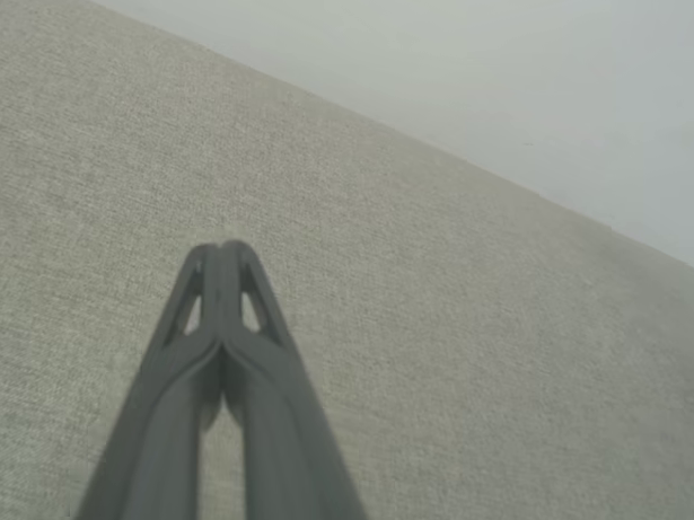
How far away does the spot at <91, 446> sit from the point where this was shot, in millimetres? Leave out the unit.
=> 169
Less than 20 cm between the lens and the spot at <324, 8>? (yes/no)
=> No
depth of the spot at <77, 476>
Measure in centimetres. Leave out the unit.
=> 16.2
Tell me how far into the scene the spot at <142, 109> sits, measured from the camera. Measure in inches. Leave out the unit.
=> 11.6
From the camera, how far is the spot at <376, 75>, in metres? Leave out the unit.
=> 0.621
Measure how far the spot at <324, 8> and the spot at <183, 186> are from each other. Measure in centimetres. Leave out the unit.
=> 37.6
